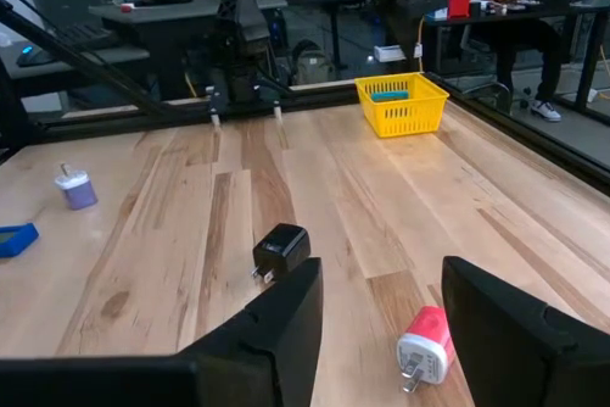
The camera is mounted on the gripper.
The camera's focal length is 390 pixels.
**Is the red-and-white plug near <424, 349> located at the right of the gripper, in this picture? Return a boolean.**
True

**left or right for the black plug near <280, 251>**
left

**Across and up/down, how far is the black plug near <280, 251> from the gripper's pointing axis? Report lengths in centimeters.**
left by 6.6 and down by 8.7

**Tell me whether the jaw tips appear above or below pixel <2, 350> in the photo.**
Above

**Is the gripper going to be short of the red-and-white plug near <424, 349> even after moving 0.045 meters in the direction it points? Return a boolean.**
True

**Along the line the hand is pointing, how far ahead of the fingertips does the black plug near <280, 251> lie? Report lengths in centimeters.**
18.1

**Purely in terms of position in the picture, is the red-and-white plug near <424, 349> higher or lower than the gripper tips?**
Lower

